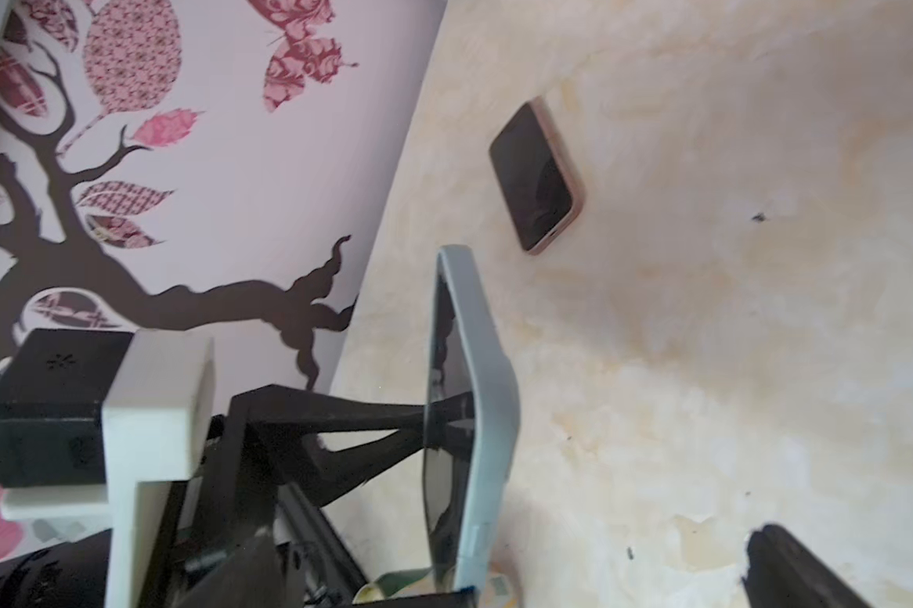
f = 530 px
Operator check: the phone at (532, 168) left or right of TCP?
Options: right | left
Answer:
right
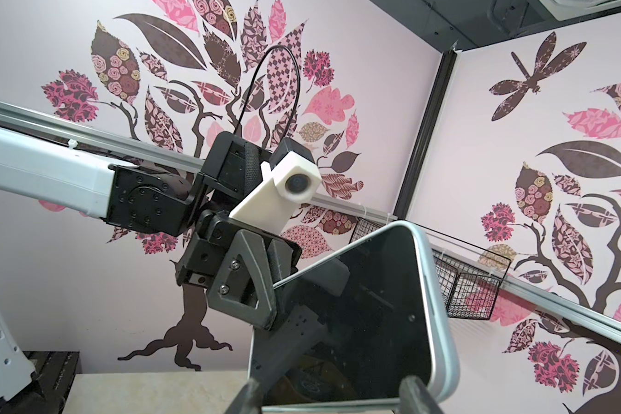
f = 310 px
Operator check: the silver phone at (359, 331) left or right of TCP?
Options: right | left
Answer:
right
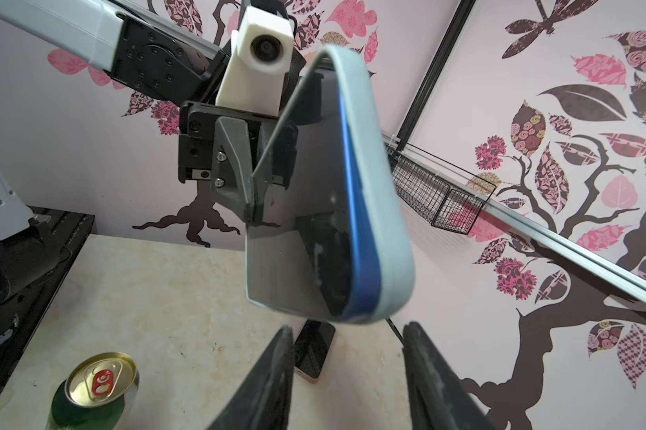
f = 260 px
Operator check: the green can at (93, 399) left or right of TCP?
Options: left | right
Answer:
left
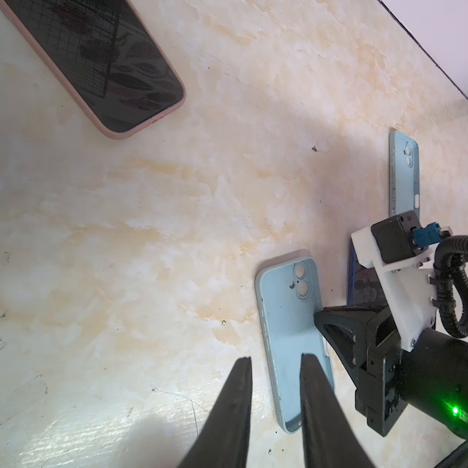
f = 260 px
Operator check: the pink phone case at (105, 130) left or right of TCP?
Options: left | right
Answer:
left
